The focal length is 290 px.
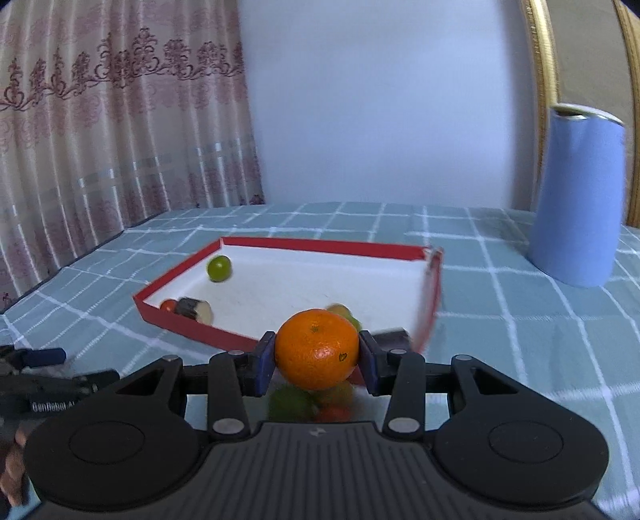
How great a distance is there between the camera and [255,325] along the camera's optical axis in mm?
294

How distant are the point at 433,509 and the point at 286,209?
0.651 metres

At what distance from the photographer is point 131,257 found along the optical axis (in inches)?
20.02

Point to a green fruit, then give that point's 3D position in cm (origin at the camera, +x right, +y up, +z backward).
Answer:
(219, 269), at (-12.3, -0.4, -36.9)

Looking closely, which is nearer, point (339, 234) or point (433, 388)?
point (433, 388)

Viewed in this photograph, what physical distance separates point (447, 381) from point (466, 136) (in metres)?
0.990

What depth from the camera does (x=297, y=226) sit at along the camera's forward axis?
54.6cm

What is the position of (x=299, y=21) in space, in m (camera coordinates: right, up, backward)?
(-0.070, 1.008, -0.926)

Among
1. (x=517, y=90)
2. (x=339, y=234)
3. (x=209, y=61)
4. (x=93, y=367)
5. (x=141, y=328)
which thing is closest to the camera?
(x=93, y=367)

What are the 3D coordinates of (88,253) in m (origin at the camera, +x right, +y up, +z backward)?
(-0.557, 0.032, -0.579)

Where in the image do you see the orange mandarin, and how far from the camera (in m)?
(317, 349), 0.110 m

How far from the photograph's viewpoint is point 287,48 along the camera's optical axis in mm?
1014

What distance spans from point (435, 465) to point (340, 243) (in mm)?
340

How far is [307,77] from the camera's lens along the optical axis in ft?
3.406

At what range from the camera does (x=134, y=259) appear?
501mm

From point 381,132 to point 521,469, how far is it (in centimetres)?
110.7

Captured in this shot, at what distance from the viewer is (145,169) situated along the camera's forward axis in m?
0.967

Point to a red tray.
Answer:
[428, 304]

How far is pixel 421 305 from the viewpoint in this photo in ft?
0.943

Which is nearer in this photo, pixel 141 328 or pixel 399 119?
pixel 141 328
